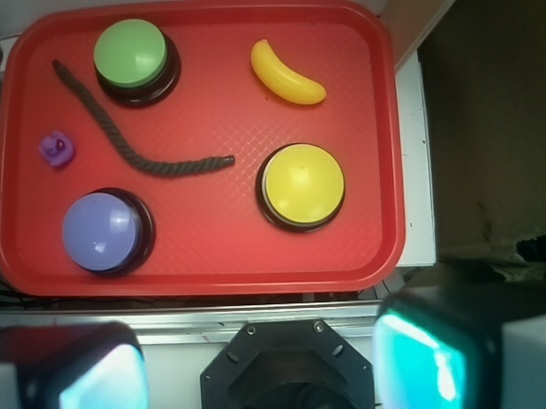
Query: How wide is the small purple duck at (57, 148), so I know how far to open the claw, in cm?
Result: roughly 3.1 centimetres
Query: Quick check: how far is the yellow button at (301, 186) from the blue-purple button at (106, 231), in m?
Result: roughly 0.178 metres
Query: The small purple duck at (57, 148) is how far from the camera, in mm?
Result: roughly 298 millimetres
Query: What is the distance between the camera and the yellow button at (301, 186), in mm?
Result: roughly 282 millimetres
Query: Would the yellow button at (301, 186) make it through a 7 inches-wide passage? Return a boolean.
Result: true
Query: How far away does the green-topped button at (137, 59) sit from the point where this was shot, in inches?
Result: roughly 11.1 inches
